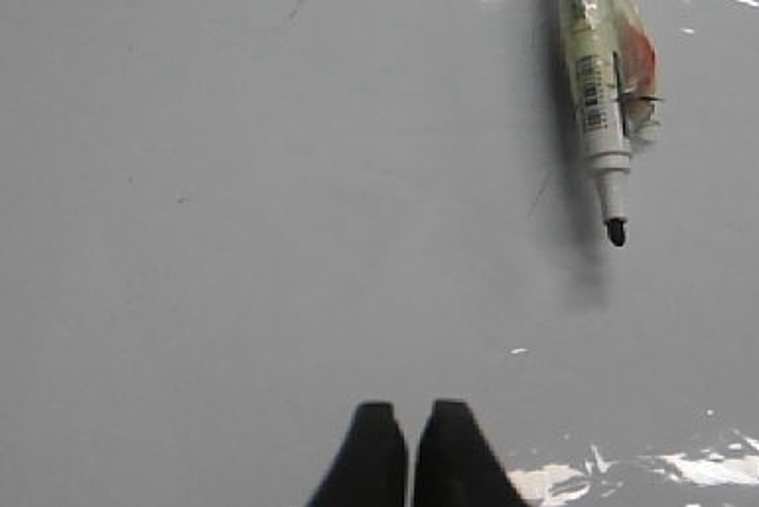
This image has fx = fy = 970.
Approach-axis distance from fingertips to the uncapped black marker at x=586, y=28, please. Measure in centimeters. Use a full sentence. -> Measured along the approach axis, the fingertips are short of the uncapped black marker at x=586, y=28 by 19.2 cm.
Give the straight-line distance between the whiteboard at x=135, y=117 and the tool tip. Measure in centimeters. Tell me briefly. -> Distance from the fingertips to the whiteboard at x=135, y=117: 22.4 cm.
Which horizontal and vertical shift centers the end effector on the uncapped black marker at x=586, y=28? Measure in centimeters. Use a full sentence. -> The in-plane displacement between the gripper axis and the uncapped black marker at x=586, y=28 amounts to 5.5 cm to the right and 1.7 cm up.
